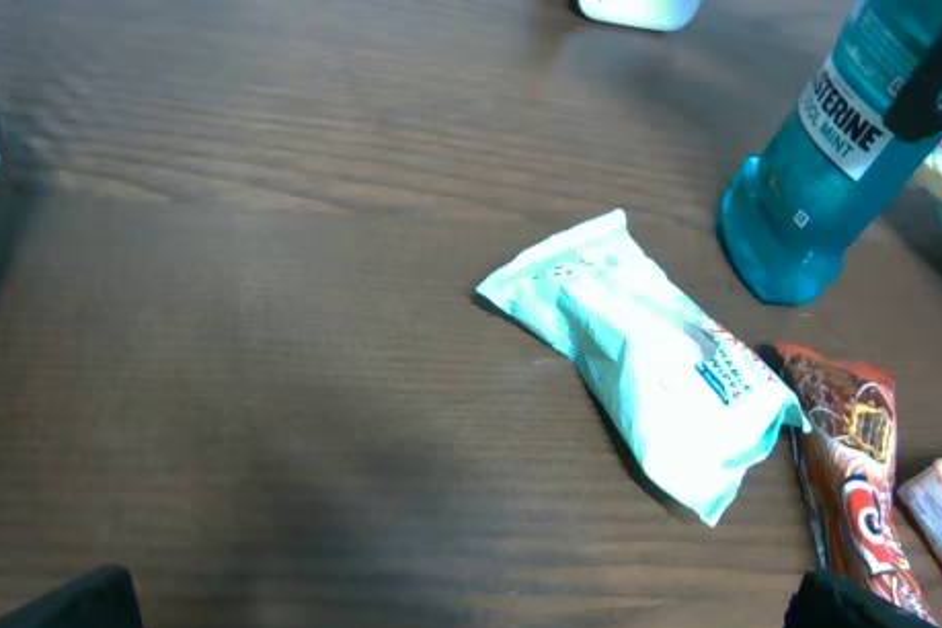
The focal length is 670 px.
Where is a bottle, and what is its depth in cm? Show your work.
Location: (811, 191)
Edges: (798, 104), (905, 180)
Apparent size = sqrt((905 - 798)**2 + (180 - 104)**2) = 131 px
True size ~ 5.1 cm
Depth = focal length * true size / apparent size = 670 * 5.1 / 131 = 26.1 cm
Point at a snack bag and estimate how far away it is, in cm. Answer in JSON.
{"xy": [696, 401], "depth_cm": 22.9}
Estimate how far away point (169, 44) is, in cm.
34.0
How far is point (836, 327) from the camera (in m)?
0.316
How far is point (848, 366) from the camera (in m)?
0.267
